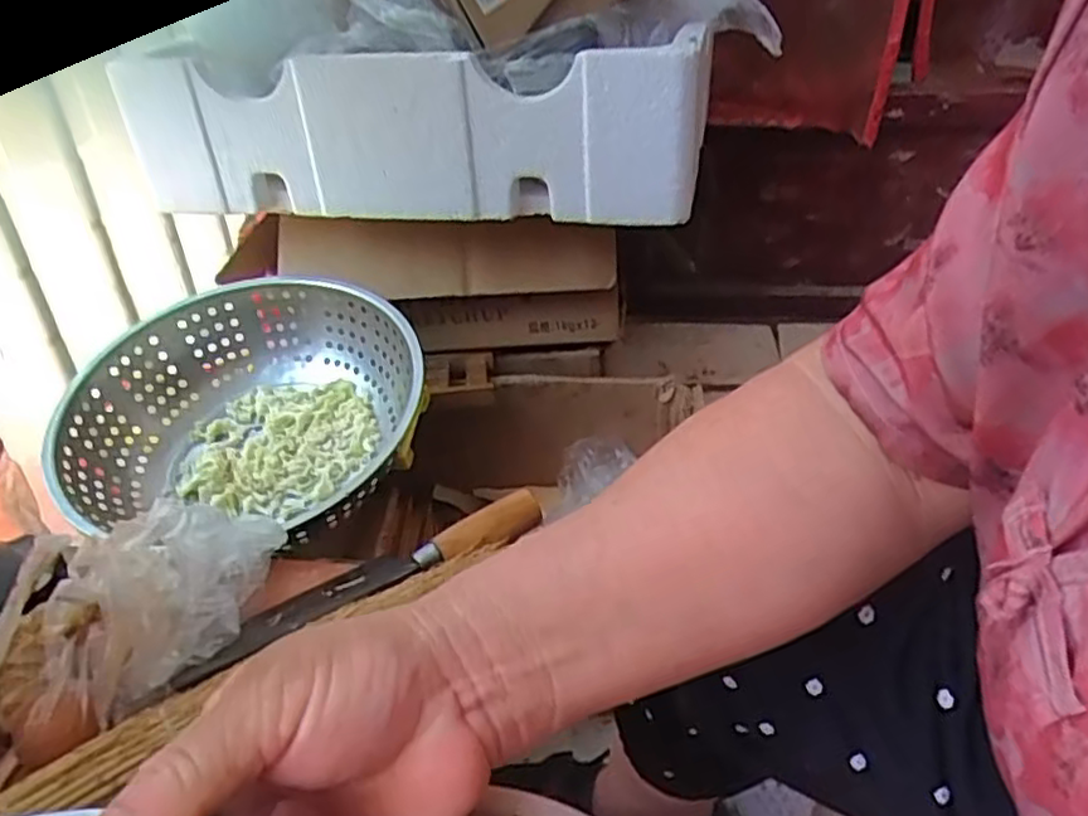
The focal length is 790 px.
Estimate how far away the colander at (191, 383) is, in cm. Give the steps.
Edge pixels: (54, 409), (417, 409)
Actual size ≈ 35.4 cm
Apparent size = 417 − 54 = 363 px
Depth = focal length × actual size / apparent size = 790 × 35.4 / 363 = 77.0 cm
